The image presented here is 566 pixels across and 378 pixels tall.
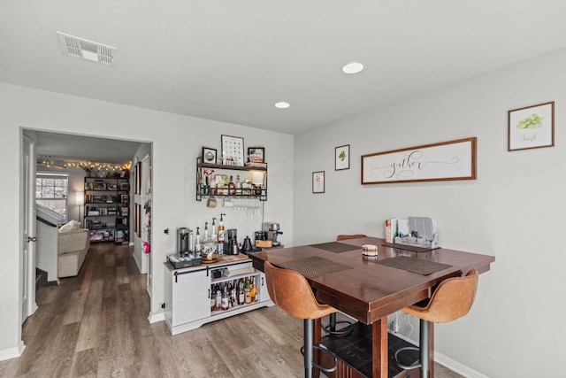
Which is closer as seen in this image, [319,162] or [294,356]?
[294,356]

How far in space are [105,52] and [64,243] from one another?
4184 millimetres

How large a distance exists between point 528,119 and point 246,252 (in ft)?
9.74

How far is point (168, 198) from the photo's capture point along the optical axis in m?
3.05

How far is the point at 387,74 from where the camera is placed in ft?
6.85

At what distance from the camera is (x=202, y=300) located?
2852mm

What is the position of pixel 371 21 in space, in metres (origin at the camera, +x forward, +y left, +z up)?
(1.45, -0.49, 0.91)

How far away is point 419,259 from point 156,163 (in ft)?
8.99

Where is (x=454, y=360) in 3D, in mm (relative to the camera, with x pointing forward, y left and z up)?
(2172, -1399, -1403)

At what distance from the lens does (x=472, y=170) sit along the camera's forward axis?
208 centimetres

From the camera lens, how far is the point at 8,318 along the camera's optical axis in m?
2.27

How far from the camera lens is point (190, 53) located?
178 cm

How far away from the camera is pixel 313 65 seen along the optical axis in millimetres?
1937

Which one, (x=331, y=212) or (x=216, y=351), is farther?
(x=331, y=212)

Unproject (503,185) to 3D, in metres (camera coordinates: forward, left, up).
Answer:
(1.93, -1.60, 0.03)

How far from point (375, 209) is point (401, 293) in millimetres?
1719

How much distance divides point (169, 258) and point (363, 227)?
7.17 feet

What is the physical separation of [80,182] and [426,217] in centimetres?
932

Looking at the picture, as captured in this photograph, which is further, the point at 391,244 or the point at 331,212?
the point at 331,212

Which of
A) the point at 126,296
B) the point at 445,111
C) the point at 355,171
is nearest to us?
the point at 445,111

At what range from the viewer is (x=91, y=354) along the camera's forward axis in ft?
7.63

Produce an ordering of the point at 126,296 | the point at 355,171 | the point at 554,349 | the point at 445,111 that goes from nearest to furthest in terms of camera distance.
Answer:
the point at 554,349
the point at 445,111
the point at 355,171
the point at 126,296

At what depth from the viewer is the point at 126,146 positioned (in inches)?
205
